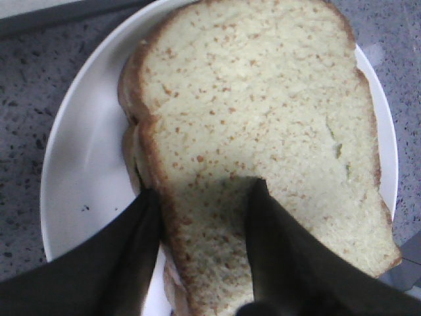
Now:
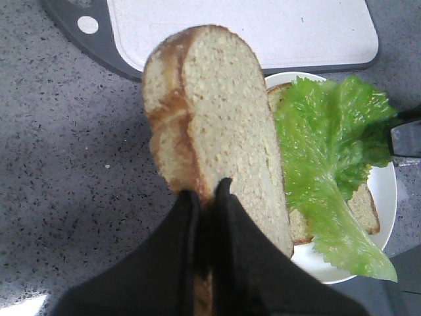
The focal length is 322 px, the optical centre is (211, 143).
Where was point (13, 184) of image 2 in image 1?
out of view
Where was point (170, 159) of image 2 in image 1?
moved
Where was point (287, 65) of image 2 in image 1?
out of view
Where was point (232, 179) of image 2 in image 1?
moved
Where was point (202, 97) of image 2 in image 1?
moved
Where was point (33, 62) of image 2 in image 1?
out of view
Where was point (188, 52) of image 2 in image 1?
moved
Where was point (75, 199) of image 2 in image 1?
out of view
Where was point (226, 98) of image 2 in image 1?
moved
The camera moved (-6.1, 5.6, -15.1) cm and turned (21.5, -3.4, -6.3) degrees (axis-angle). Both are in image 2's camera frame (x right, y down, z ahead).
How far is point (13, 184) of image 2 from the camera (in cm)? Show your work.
Match in image 1: out of view, so can't triangulate
Depth by eye: about 21.0 cm
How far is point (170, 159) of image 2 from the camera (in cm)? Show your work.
Match in image 1: it moved, so can't triangulate
Depth by eye: about 11.6 cm
